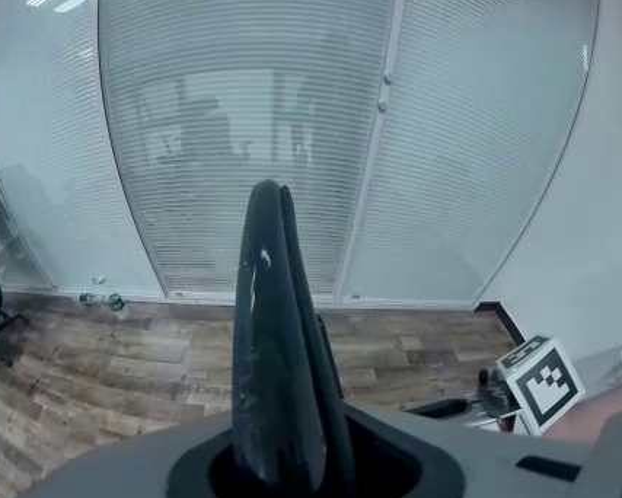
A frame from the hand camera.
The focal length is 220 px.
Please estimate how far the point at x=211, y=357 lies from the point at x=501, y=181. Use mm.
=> 1811
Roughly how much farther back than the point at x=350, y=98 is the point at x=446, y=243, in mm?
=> 377
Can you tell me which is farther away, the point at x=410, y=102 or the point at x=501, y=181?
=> point at x=501, y=181
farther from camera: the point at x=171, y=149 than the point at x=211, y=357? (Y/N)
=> N
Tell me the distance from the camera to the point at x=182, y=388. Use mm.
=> 862
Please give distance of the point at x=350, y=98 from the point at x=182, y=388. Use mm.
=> 1492
